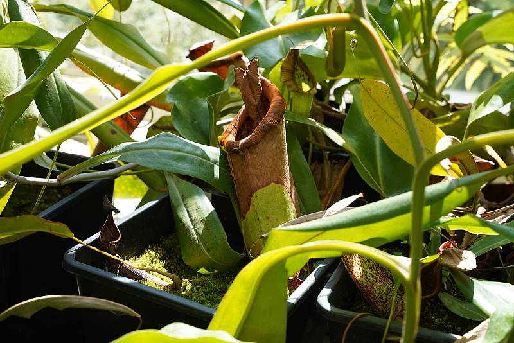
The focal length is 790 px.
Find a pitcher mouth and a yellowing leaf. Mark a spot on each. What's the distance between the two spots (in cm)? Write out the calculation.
Pitcher mouth: pixel (261, 126), depth ≈ 59.4 cm
Yellowing leaf: pixel (395, 123), depth ≈ 61.1 cm
Gap in the image plane ≈ 10.4 cm
Depth gap = 61.1 - 59.4 = 1.7 cm
Straight-line distance = √(gap in the image plane² + depth gap²) = √(10.4² + 1.7²) = 10.5 cm
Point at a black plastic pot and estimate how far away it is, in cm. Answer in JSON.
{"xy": [165, 301], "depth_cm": 54.3}
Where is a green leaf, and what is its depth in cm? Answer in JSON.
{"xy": [375, 219], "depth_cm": 46.8}
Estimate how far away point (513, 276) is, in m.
0.614
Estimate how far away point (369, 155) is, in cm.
67.3
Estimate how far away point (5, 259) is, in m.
0.642
